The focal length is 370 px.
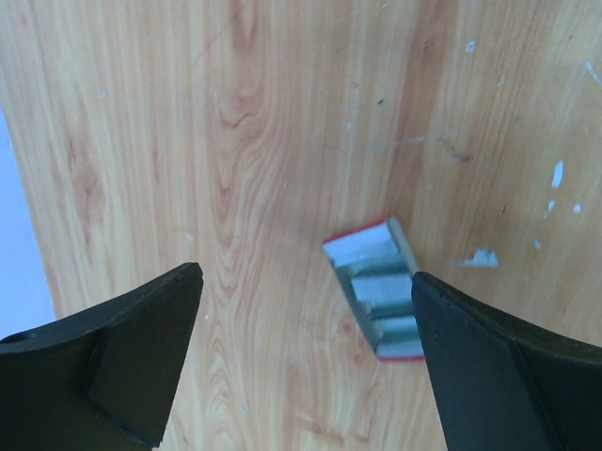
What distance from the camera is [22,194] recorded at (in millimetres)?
426

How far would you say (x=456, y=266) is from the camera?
0.515 ft

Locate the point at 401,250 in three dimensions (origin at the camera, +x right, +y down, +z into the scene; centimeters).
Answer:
(4.2, 0.9, 16.2)

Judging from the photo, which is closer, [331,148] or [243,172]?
[331,148]

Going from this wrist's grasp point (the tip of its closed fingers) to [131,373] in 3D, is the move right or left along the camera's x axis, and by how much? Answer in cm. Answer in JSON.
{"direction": "left", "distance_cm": 4.4}

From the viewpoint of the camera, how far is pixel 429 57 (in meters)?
0.14

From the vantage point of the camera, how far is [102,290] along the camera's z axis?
0.39 meters

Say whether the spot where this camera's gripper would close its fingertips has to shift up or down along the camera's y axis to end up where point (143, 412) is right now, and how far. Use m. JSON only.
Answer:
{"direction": "down", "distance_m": 0.032}

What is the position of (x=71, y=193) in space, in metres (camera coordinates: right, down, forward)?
(-0.227, -0.035, 0.352)

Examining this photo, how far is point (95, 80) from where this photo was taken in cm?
26.9

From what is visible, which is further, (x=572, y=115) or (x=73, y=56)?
(x=73, y=56)

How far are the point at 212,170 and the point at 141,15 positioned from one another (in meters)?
0.10

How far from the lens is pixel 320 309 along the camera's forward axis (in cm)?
21.1

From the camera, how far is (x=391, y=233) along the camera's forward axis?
0.526ft

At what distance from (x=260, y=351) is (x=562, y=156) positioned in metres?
0.21

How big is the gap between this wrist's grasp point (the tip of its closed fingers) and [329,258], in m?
0.04

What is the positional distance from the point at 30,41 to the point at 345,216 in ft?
1.05

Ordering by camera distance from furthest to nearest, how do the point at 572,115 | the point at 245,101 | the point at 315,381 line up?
the point at 315,381 → the point at 245,101 → the point at 572,115

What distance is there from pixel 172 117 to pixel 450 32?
171 mm

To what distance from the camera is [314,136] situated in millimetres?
177

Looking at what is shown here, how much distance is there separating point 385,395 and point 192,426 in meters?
0.25

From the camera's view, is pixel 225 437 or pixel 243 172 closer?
pixel 243 172

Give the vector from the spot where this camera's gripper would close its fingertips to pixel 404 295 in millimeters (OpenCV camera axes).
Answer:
(46, 12, 20)

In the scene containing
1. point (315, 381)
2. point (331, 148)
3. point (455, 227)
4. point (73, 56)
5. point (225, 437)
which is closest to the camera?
point (455, 227)

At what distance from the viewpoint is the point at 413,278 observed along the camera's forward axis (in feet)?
0.49

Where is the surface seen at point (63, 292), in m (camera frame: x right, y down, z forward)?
(-0.305, 0.080, 0.455)

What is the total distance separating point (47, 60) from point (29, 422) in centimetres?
33.8
